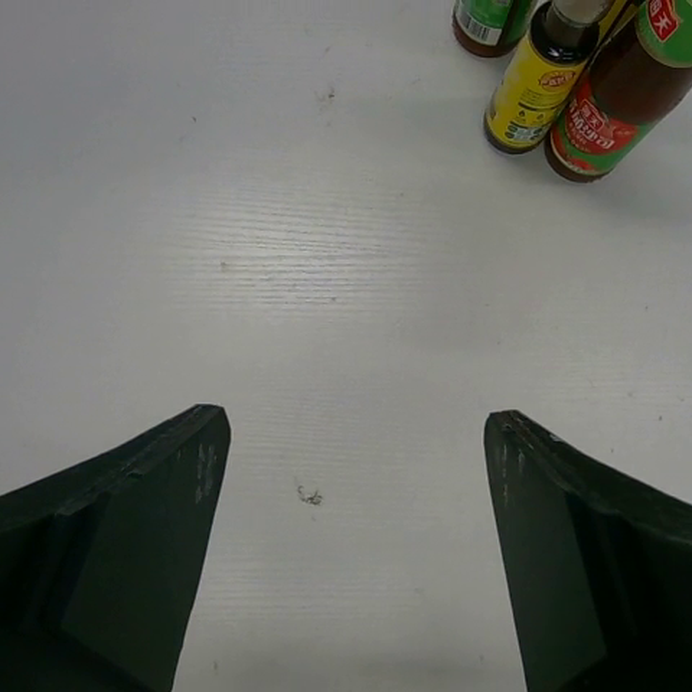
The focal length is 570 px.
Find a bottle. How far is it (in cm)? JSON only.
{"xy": [655, 58], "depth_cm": 26.4}
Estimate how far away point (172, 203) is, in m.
0.375
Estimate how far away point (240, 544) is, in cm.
35.0
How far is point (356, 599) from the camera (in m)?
0.348
